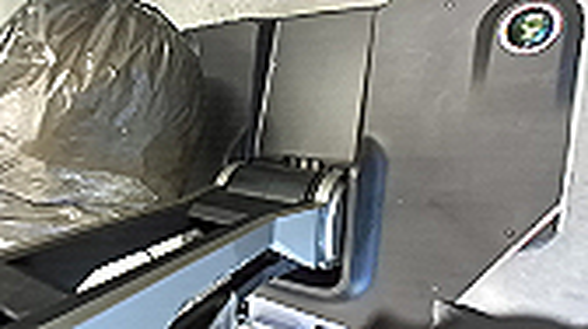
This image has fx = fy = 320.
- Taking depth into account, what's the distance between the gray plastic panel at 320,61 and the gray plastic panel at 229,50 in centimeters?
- 15.6 centimetres
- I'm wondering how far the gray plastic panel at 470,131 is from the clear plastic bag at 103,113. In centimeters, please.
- 41.5 centimetres
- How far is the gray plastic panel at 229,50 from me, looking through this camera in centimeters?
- 53.3 centimetres
